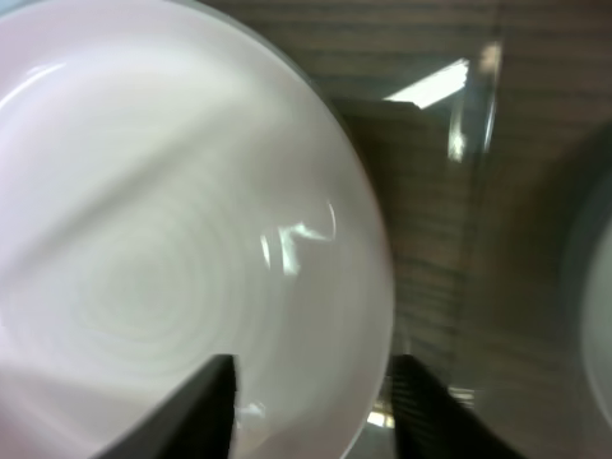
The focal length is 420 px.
Input: The plate near (145, 231) — how much sideways and how much up or down to line up in cm? Positive means left and down.
Output: [6.2, -0.4]
Input: How far must the end effector move forward until its tips are level with the plate near (145, 231) in cm?
Output: 7.2
